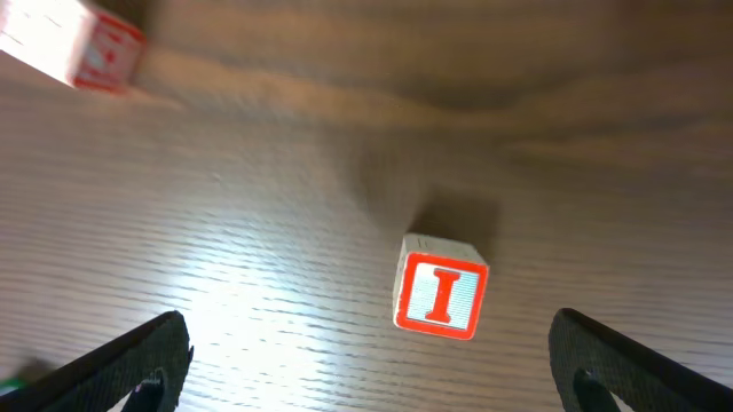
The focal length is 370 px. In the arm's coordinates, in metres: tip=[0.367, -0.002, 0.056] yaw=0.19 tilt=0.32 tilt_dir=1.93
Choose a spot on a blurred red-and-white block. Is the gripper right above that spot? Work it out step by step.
Blurred red-and-white block: at (85, 46)
Spot straight below the gripper: (372, 267)
Gap right in the image ≈ -0.107 m
Gap up in the image ≈ 0.087 m
Image right, in the arm's axes = (cos(yaw), sin(yaw)) = (cos(0.19), sin(0.19)) = (0.982, 0.189)
Image up, in the arm's axes = (-sin(yaw), cos(yaw)) = (-0.189, 0.982)
Move = gap right * image right + gap up * image up = -0.107 * (0.982, 0.189) + 0.087 * (-0.189, 0.982) = (-0.122, 0.065) m
Target = tip + move = (0.367, -0.002) + (-0.122, 0.065) = (0.245, 0.063) m
Distance to move = sqrt((-0.122)^2 + 0.065^2) = 0.138 m
Lined up (within 0.02 m)? 0.138 >= 0.02, so no
